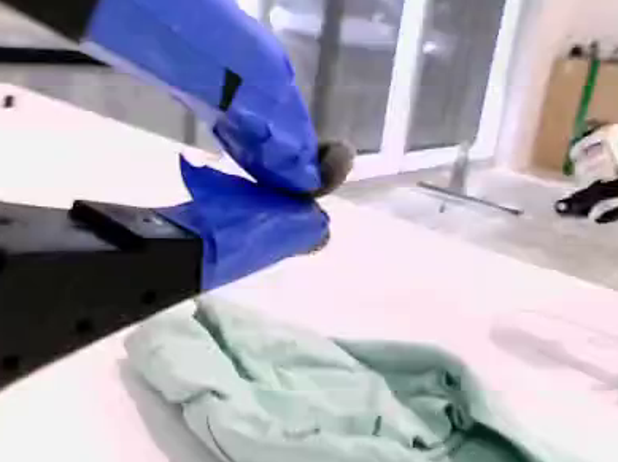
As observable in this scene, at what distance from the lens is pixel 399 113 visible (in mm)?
2281

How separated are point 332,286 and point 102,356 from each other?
10.8 cm

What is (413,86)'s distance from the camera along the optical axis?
7.497 ft

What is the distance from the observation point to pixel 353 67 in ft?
6.962

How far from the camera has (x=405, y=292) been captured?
0.334 m

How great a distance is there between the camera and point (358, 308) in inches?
12.55

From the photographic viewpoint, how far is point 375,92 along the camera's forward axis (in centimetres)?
221.2

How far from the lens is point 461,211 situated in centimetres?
191.2

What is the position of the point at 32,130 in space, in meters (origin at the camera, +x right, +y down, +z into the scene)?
(-0.215, -0.088, 0.580)

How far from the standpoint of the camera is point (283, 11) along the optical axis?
188.5 cm

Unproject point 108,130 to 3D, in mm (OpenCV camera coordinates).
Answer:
(-158, -89, 580)

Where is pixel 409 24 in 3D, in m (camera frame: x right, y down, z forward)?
(0.320, -0.725, 2.151)

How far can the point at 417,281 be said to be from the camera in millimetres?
345
